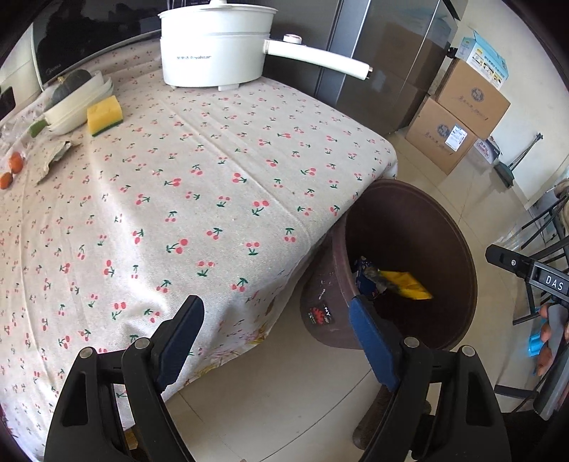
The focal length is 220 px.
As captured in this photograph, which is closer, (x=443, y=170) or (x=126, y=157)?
(x=126, y=157)

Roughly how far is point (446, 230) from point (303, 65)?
500mm

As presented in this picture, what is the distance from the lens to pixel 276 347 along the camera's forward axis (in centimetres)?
43.0

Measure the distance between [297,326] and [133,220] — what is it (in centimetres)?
39.9

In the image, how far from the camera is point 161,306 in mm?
140

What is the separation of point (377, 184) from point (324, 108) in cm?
18.3

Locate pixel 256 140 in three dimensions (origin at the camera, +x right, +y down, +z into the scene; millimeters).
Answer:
(-28, -126, 256)

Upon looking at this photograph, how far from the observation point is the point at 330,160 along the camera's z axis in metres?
0.254

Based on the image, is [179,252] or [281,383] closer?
[179,252]

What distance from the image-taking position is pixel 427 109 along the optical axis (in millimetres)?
782

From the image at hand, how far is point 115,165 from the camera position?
0.680 feet

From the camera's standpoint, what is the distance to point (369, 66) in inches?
11.87

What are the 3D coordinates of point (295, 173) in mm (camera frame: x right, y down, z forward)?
(18, -72, 230)

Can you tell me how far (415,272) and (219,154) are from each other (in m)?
0.382

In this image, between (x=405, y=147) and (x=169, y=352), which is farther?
(x=405, y=147)

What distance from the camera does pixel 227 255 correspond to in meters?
0.169

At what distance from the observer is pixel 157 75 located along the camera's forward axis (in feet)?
1.202

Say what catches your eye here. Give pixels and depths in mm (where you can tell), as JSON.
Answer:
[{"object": "cherry-print table", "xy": [199, 185], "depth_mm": 203}, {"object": "yellow sponge", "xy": [104, 114]}, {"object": "white electric pot", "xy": [217, 46]}]
